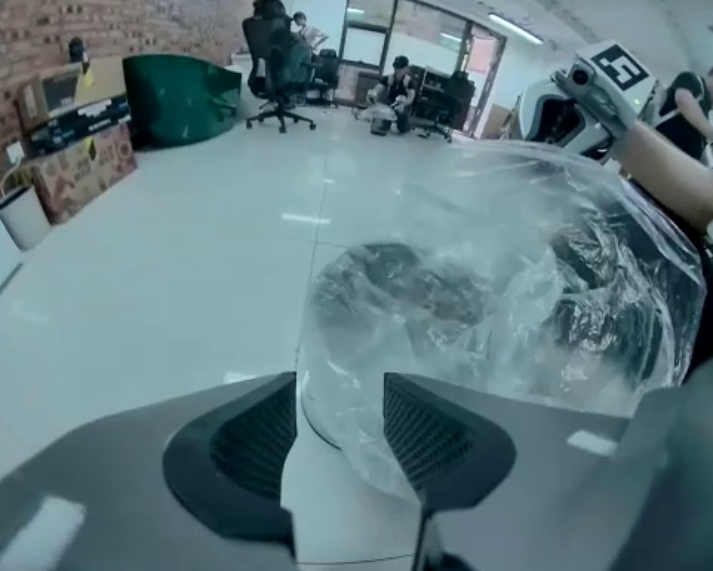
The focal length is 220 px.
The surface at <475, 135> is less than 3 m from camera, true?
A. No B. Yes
A
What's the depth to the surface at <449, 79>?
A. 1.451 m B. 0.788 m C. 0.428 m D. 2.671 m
D
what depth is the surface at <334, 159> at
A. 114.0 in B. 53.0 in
B
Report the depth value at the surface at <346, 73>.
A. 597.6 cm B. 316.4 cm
B
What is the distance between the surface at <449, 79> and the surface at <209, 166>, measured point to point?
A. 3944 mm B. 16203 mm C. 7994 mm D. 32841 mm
A
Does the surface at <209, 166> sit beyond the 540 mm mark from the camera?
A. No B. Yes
B
